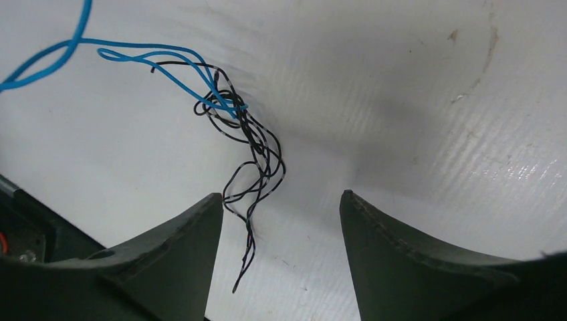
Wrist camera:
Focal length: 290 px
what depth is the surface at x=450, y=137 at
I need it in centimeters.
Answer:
14.0 cm or so.
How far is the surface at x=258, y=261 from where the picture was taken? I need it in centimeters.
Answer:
Close to 19.4 cm.
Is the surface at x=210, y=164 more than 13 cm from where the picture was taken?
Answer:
yes
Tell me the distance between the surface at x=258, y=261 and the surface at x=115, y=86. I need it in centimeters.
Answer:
About 16.2 cm apart.
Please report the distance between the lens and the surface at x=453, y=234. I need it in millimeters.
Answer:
The surface at x=453, y=234 sits about 148 mm away.
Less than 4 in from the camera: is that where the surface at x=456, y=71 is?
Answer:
no
